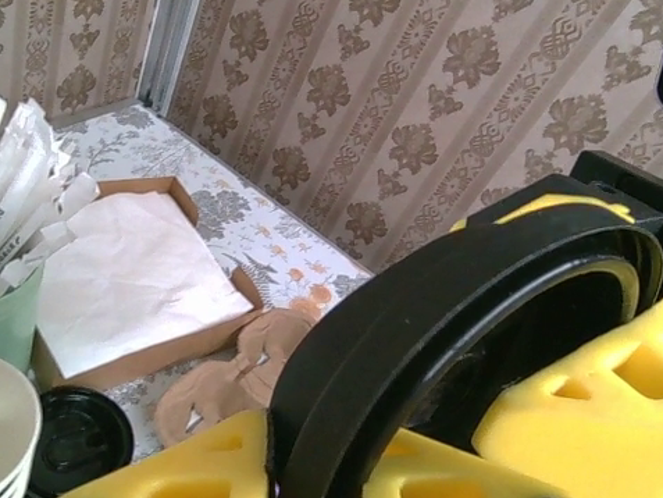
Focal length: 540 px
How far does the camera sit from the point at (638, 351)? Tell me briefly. The depth is 10 centimetres.
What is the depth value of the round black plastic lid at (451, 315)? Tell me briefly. Around 7 centimetres.
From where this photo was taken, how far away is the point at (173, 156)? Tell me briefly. Maybe 75 centimetres.
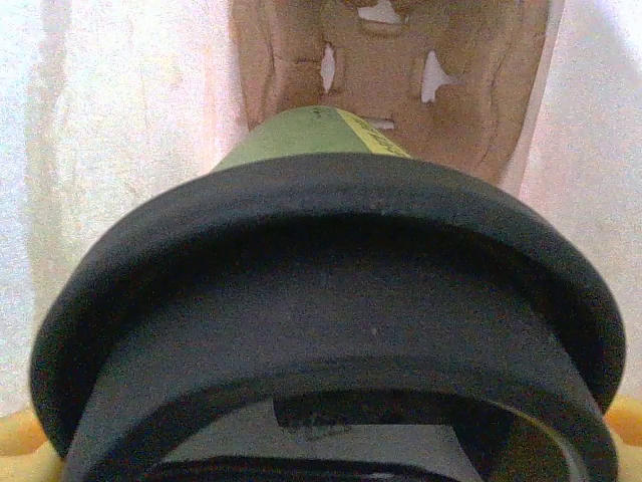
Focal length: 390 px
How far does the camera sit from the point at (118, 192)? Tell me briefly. The depth is 20 centimetres.
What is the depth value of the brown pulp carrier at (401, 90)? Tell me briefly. Around 18 centimetres.
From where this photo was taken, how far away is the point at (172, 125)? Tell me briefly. Maybe 19 centimetres.
